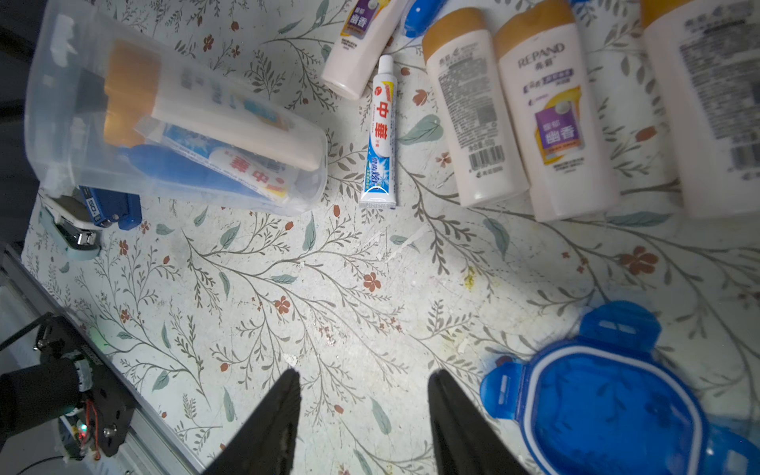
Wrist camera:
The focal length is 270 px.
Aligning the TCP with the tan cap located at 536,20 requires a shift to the right.
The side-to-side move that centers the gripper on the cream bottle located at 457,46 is 0.057 m to the right.
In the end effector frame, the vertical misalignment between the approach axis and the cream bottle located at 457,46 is 0.112 m up.
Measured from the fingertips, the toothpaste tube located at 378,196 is 0.132 m away.
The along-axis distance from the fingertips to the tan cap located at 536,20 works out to 0.130 m.
